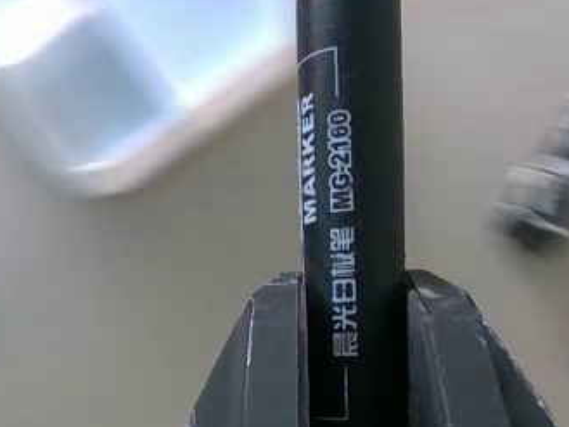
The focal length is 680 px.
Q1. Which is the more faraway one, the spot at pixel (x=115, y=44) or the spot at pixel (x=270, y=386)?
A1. The spot at pixel (x=115, y=44) is further.

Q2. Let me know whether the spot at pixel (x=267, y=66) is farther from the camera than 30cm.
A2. No.

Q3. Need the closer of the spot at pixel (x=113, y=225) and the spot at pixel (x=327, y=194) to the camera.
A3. The closer one is the spot at pixel (x=327, y=194).

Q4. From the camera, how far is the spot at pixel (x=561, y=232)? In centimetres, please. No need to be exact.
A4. Around 18cm.

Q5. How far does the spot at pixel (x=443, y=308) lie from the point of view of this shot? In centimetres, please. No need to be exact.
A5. Roughly 10cm from the viewpoint.

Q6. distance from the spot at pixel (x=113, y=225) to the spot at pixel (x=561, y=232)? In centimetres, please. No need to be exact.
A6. The distance is about 12cm.

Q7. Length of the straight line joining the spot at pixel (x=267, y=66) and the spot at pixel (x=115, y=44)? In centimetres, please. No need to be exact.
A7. Roughly 4cm.

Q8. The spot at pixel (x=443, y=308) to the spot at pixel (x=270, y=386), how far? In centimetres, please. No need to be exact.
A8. That's roughly 3cm.

